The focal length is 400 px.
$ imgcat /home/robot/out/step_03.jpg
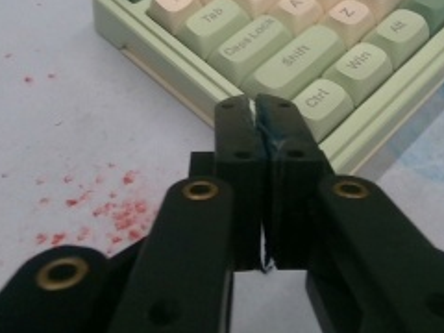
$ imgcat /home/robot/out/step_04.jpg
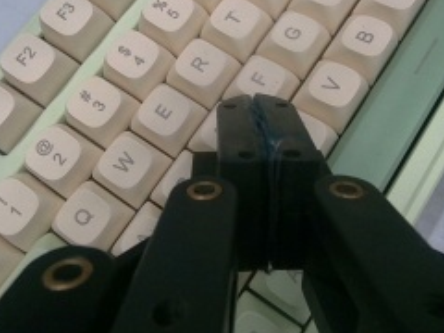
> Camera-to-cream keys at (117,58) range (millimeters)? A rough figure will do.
about 123 millimeters
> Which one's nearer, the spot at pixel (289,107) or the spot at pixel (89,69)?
the spot at pixel (289,107)
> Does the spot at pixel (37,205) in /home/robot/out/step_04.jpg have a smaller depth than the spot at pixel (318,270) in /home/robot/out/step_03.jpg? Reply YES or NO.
NO
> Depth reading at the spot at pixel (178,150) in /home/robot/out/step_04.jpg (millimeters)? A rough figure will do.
about 120 millimeters
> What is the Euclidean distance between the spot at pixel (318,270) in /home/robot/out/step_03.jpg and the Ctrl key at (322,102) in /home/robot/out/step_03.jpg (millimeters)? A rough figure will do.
about 71 millimeters
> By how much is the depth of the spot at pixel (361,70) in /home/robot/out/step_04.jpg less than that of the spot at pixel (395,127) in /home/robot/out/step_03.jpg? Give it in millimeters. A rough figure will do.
37 millimeters
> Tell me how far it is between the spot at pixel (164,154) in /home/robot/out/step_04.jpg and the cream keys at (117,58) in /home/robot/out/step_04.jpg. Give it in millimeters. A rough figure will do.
about 33 millimeters
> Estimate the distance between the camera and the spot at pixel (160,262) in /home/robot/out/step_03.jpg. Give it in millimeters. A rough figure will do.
about 62 millimeters
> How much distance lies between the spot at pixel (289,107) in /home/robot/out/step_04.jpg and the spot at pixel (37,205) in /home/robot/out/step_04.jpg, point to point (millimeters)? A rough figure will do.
about 75 millimeters
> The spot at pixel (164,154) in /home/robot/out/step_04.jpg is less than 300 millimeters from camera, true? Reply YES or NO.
YES
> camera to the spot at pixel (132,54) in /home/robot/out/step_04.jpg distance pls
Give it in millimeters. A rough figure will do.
about 123 millimeters
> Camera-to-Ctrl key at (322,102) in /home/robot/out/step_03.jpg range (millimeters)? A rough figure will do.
about 137 millimeters
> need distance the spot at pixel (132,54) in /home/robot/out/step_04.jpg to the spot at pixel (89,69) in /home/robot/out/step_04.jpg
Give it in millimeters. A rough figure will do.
about 17 millimeters
